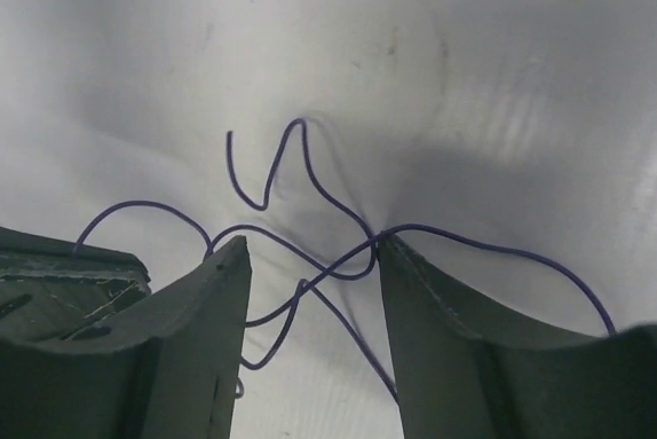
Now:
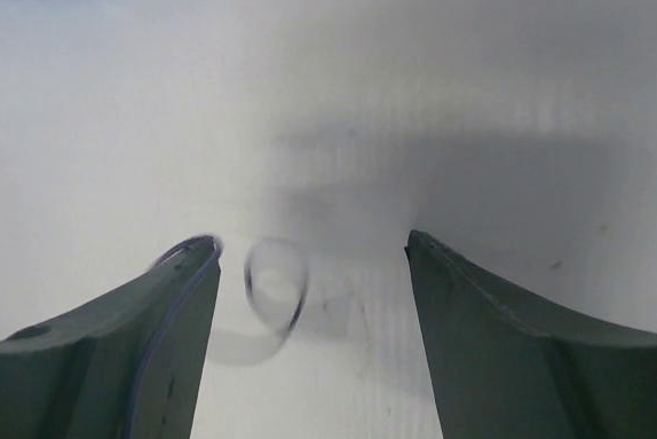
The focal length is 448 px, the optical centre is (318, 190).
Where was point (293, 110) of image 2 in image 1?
out of view
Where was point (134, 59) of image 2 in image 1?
out of view
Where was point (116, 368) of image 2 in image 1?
on the gripper
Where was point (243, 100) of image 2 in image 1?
out of view
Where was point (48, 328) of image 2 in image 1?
on the gripper
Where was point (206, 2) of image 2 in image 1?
out of view
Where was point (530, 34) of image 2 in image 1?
out of view
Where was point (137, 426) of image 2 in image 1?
on the gripper
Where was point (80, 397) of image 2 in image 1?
on the gripper
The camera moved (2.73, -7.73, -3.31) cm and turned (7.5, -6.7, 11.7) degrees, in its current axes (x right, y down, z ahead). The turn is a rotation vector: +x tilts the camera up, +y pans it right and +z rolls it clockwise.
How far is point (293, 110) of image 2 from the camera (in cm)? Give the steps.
In image 1: out of view, so can't triangulate
Depth by eye ≈ 17.3 cm
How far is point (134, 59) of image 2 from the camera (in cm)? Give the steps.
In image 1: out of view, so can't triangulate
Depth by eye ≈ 22.2 cm
